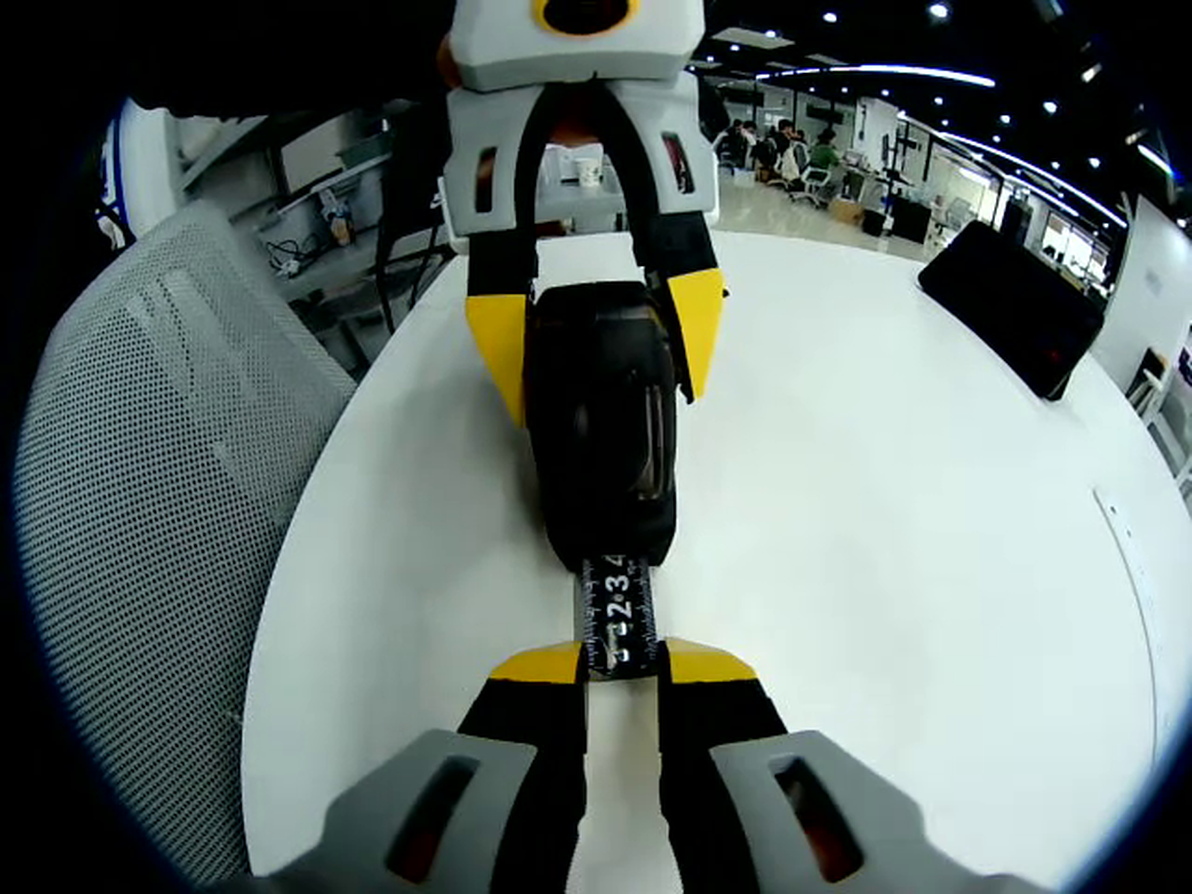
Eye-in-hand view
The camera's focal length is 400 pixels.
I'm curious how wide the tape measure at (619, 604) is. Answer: 2.2 cm
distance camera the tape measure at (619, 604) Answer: 12.3 cm
